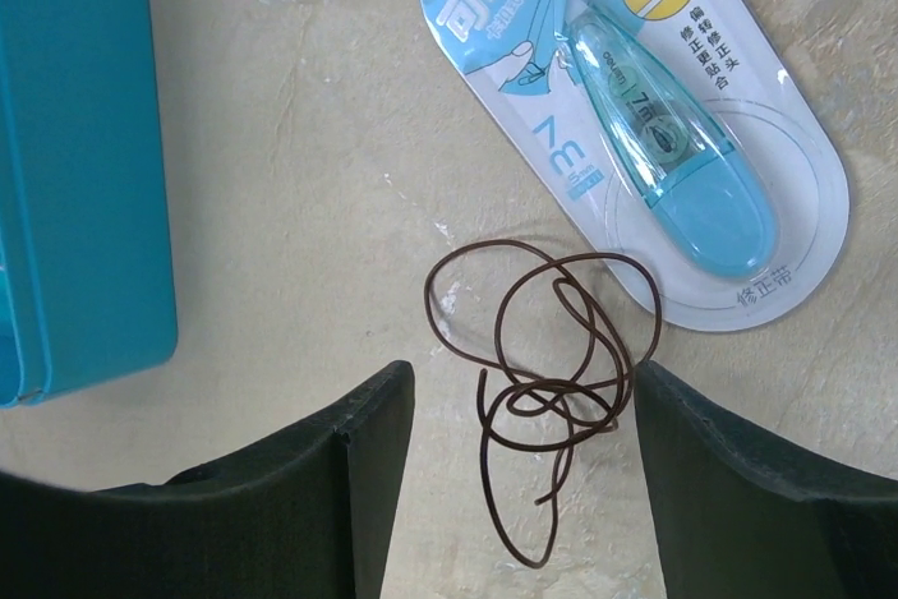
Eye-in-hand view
The light blue bin at <77, 307> is where the correction-tape pack has to end up. Which way does it move, left or right?
Answer: left
can you tell me if the correction-tape pack is down or up from the light blue bin at <77, 307> in the picture?
Answer: up
